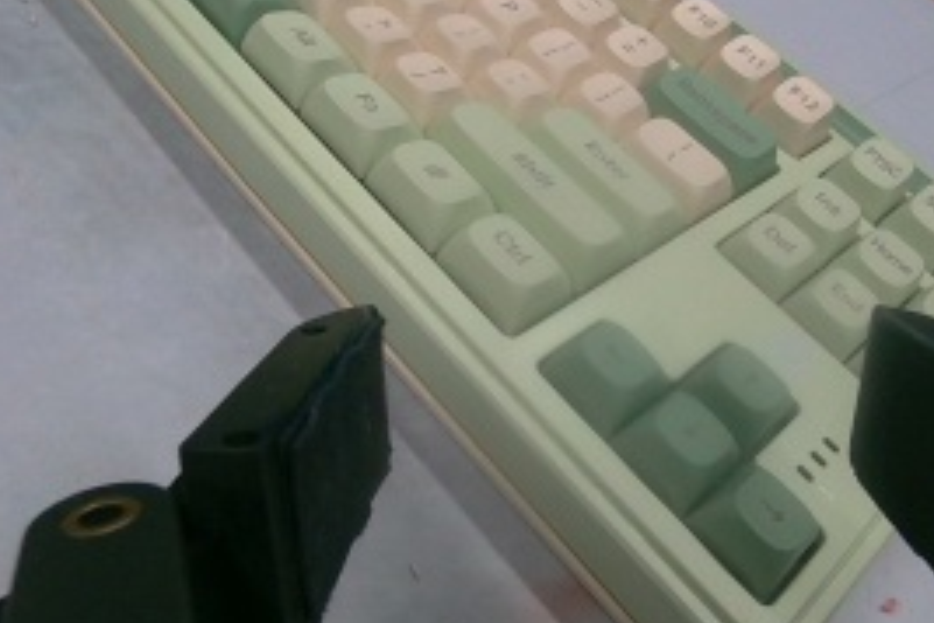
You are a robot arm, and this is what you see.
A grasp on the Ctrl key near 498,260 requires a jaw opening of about 2.2 cm.
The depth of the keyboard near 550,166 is 16.5 cm.
